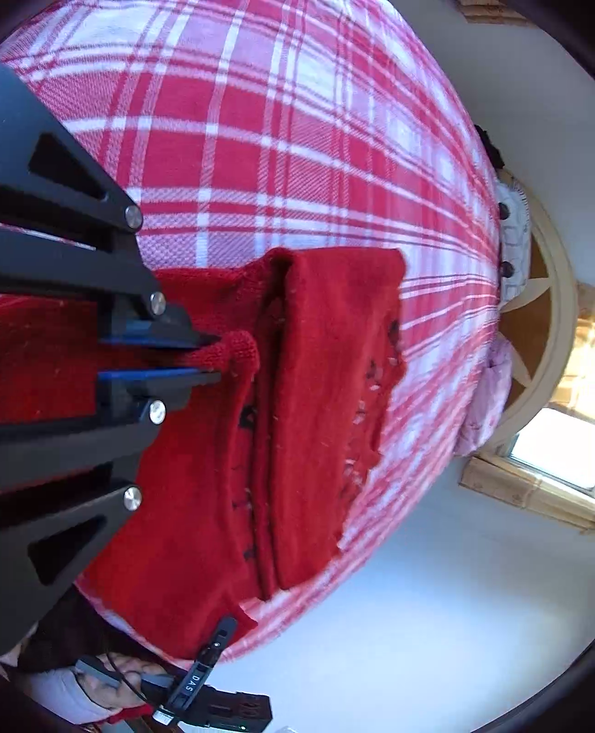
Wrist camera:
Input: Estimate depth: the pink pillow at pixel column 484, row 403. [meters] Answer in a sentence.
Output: That's 1.055 m.
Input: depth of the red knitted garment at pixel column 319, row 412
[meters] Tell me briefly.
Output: About 0.214 m from the camera.
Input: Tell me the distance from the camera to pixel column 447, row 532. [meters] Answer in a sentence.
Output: Its depth is about 1.568 m.
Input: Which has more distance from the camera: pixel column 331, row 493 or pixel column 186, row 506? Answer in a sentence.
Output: Pixel column 331, row 493 is farther.
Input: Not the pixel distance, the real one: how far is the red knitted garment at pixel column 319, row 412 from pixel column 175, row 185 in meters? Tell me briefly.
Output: Best guess: 0.183 m.
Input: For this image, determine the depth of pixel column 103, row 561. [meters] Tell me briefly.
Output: 0.116 m or so.
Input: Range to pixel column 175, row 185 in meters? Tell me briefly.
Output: 0.110 m from the camera.
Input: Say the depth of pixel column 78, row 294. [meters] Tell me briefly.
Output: 0.050 m, roughly.
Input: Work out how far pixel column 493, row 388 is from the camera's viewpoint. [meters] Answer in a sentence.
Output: Pixel column 493, row 388 sits about 1.022 m away.
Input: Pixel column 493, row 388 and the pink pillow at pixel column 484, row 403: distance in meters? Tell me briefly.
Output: Estimated: 0.087 m.
